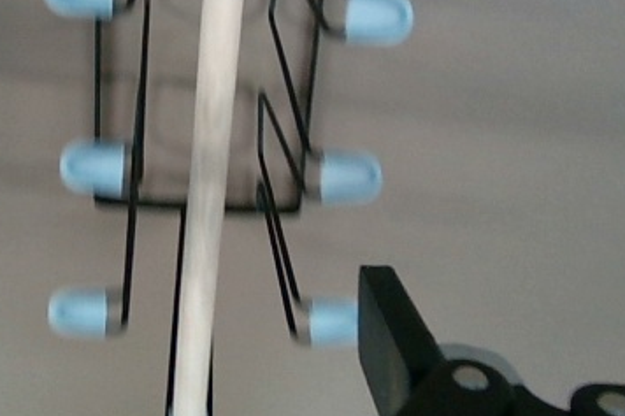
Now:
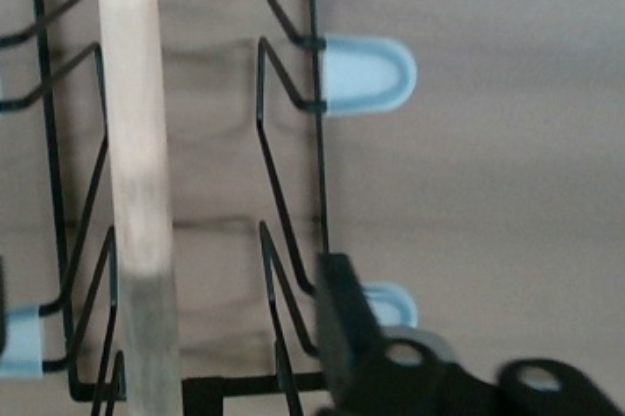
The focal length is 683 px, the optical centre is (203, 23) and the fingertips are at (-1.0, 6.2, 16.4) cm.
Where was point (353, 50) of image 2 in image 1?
out of view
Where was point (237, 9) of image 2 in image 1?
out of view
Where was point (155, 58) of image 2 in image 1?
[240, 11]
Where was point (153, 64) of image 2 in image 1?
[239, 15]
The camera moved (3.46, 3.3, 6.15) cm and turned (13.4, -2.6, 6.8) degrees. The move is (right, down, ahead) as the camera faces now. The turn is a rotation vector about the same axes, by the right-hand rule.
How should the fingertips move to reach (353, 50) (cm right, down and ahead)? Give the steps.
In image 1: out of view, so can't triangulate
Depth ≈ 18.0 cm
Right of the camera = (x - centre x) · depth / focal length = (353 - 203) · 18.0 / 683 = 4.0 cm
Down from the camera = (y - centre y) · depth / focal length = (50 - 23) · 18.0 / 683 = 0.7 cm
From the fingertips = (right, down, depth) - fingertips = (4.0, 0.7, 18.0) - (-1.0, 6.2, 16.4) = (5.0, -5.5, 1.6) cm
If I closed now, would that point be between the fingertips? no
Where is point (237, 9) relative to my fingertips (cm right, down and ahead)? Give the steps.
In image 1: out of view, so can't triangulate
Depth ≈ 32.4 cm
Right of the camera = (x - centre x) · depth / focal length = (237 - 203) · 32.4 / 683 = 1.6 cm
Down from the camera = (y - centre y) · depth / focal length = (9 - 23) · 32.4 / 683 = -0.7 cm
From the fingertips = (right, down, depth) - fingertips = (1.6, -0.7, 32.4) - (-1.0, 6.2, 16.4) = (2.6, -6.9, 16.0) cm
If I closed now, would that point be between the fingertips? no
